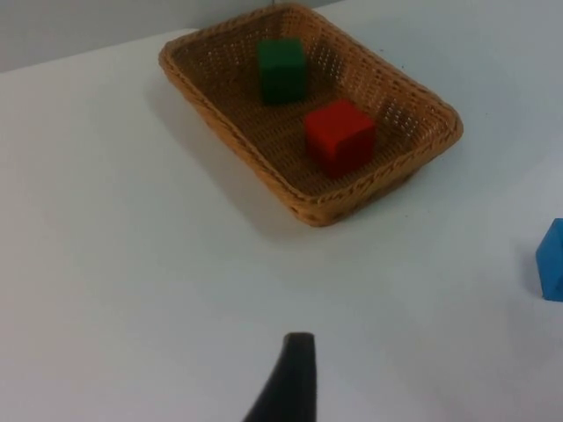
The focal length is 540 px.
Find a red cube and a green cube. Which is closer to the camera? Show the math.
Red cube: at (339, 131), depth ≈ 50.3 cm
Green cube: at (282, 61), depth ≈ 57.3 cm
Compare the depths: 50.3 < 57.3
Closer: red cube
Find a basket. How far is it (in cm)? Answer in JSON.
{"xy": [209, 63], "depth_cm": 61.6}
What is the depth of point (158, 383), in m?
0.41
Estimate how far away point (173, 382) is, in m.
0.41
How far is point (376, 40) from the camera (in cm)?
71.1
